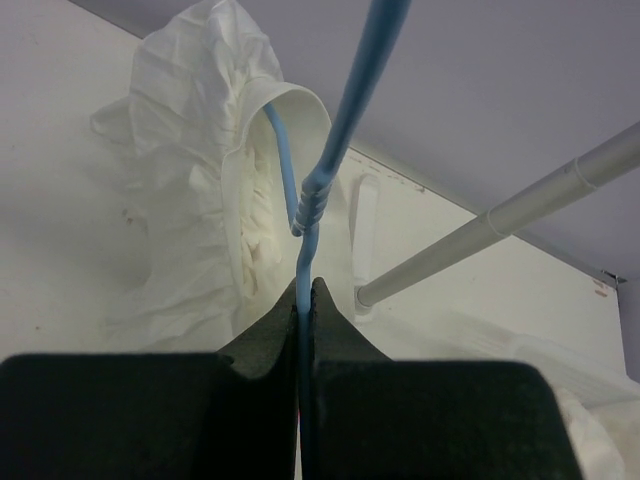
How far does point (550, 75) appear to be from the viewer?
45.0cm

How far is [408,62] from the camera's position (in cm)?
48.2

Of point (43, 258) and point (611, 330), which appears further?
point (611, 330)

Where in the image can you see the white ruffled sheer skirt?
(189, 151)

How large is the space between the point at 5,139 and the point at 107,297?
0.654 feet

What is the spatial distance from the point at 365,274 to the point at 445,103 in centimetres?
25.2

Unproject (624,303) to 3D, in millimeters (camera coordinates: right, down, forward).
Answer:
(571, 116, 738)

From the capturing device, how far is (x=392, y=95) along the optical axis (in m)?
0.529

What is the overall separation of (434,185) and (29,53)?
1.851 ft

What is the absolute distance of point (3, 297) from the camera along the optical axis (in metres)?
0.351

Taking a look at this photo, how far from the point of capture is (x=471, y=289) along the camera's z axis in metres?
0.580

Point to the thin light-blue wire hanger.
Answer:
(352, 101)

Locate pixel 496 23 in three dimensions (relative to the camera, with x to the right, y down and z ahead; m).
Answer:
(0.184, -0.238, 0.417)

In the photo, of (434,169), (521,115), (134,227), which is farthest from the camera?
(434,169)

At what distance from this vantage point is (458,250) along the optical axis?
0.301 meters

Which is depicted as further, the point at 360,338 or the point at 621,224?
the point at 621,224

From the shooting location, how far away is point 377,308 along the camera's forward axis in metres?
0.504

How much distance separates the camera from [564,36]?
1.347 feet

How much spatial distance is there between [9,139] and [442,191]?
1.869 feet
